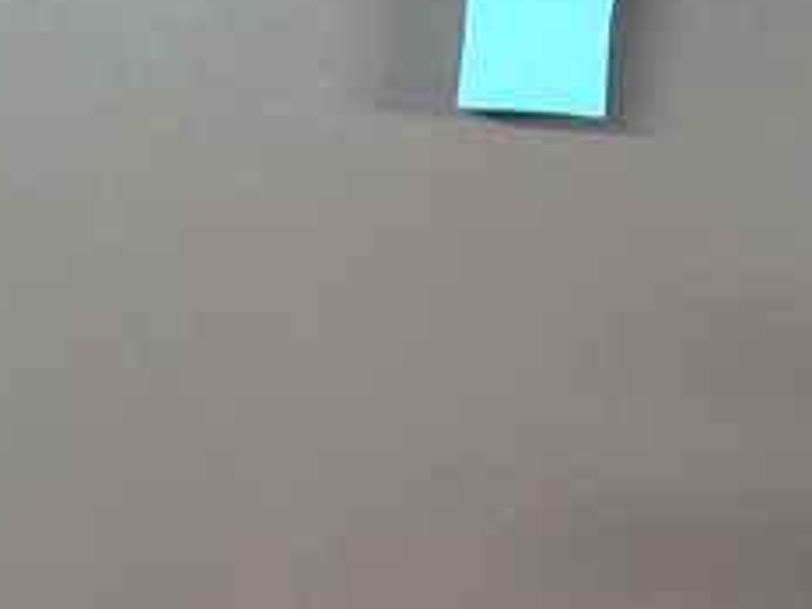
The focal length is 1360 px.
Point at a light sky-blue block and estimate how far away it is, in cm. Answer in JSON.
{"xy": [537, 15], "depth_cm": 53.0}
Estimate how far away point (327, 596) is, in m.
0.644
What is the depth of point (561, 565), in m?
0.635
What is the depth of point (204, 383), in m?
0.627
